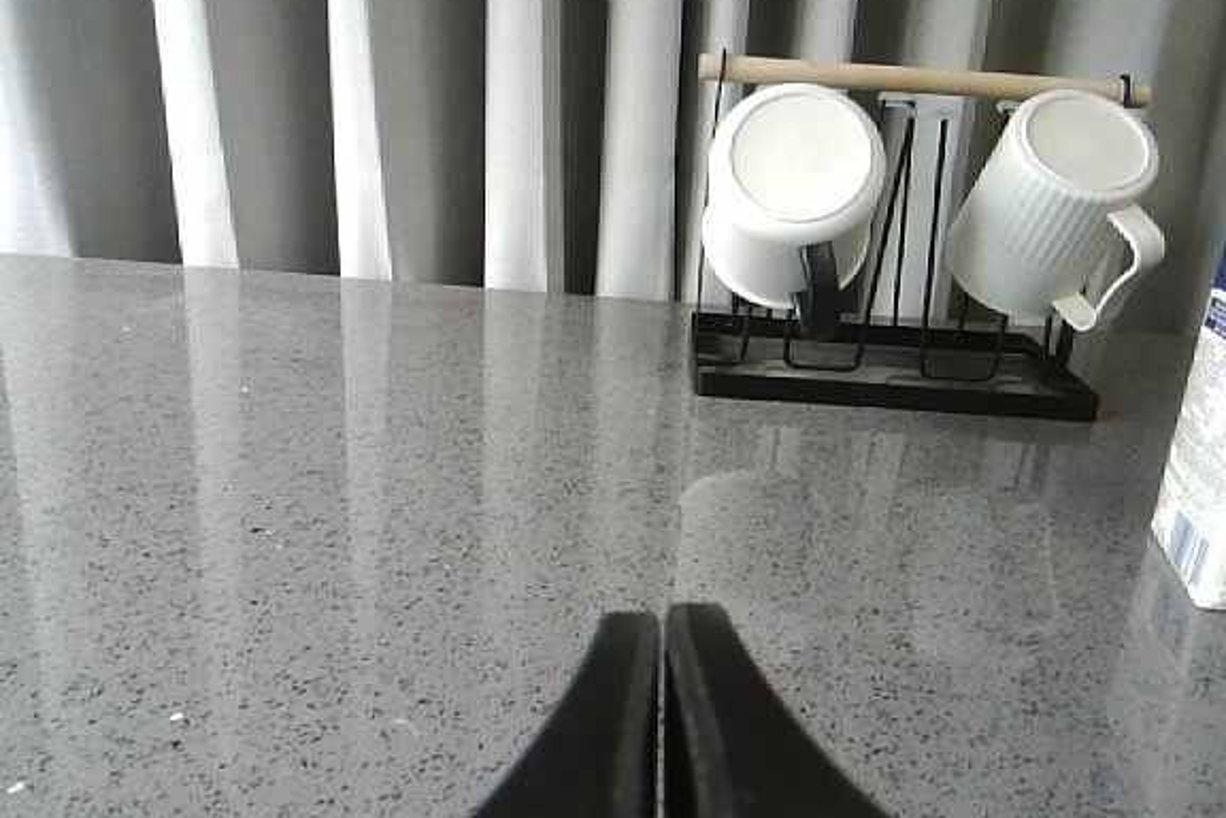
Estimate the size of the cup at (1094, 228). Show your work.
Actual size ~ 9.6 cm
Edge pixels: (986, 168), (1157, 263)
Apparent size = sqrt((1157 - 986)**2 + (263 - 168)**2) = 196 px
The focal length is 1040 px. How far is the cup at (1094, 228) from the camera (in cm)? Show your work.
Distance = focal length * actual size / apparent size = 1040 * 9.6 / 196 = 50.9 cm
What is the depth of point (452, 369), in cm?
58.6
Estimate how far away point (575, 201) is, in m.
0.771
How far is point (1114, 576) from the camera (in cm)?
40.9
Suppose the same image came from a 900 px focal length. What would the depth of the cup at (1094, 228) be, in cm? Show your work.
Distance = focal length * actual size / apparent size = 900 * 9.6 / 196 = 44.1 cm
